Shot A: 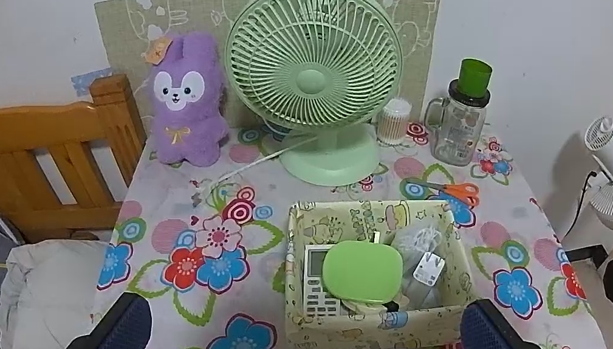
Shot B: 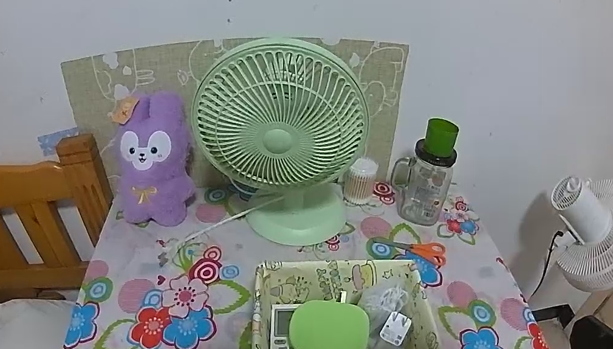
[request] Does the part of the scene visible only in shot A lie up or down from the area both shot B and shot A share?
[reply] Down
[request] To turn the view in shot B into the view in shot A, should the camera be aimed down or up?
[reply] Down
